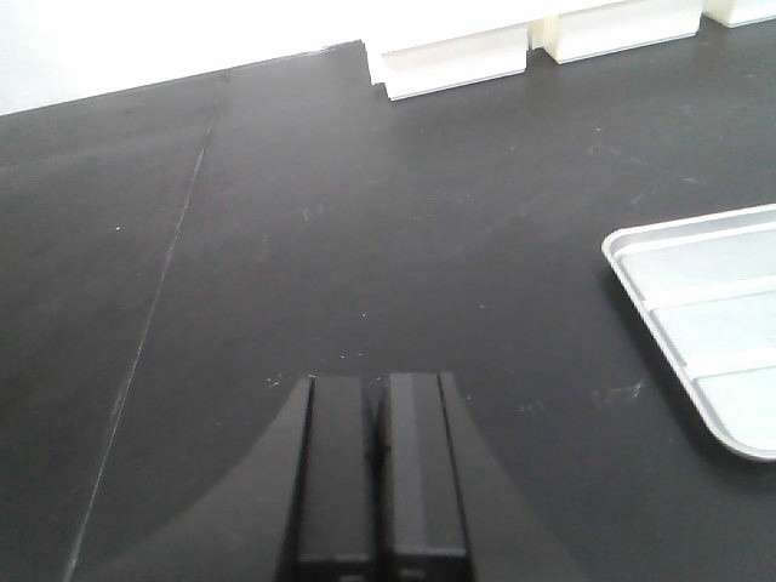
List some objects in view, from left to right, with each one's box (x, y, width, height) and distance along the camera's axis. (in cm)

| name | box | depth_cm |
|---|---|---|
| white plastic bin | [541, 0, 162, 63] | 53.4 |
| silver metal tray | [603, 204, 173, 257] | 29.7 |

